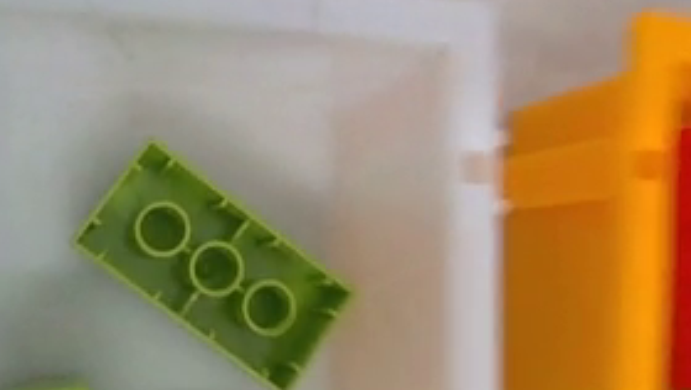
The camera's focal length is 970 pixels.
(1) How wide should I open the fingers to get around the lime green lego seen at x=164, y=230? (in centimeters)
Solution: Maybe 3.0 cm.
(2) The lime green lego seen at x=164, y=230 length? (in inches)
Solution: Best guess, 2.5 in.
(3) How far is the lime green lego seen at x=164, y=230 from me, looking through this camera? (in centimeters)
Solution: It's about 23.7 cm away.
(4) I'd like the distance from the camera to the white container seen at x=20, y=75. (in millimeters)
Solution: It's 246 mm away.
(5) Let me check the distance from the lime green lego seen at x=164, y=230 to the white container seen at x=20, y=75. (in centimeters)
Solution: Around 5.5 cm.
